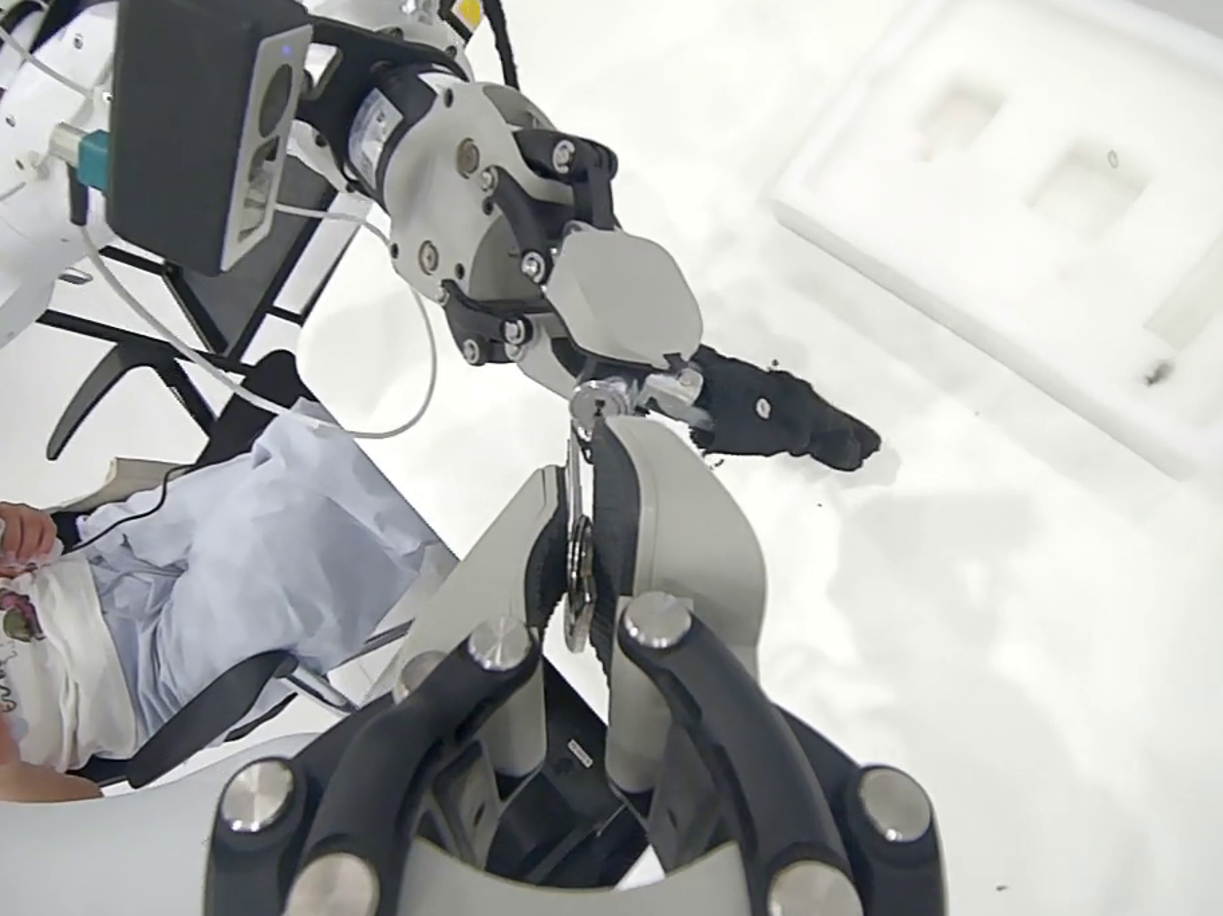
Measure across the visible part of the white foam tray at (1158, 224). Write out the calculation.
True size ≈ 22.1 cm
Edge pixels: (1006, 362), (1215, 39)
Apparent size = √((1215 - 1006)² + (362 - 39)²) = 385 px
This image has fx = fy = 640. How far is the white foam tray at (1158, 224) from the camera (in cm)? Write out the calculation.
Distance from the camera = focal length × true size / apparent size = 640 × 22.1 / 385 = 36.7 cm
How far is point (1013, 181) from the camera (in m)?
0.378
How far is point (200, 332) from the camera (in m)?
1.139
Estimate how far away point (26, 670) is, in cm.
70.7
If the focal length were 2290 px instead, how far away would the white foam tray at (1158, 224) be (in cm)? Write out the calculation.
Distance from the camera = focal length × true size / apparent size = 2290 × 22.1 / 385 = 131.5 cm
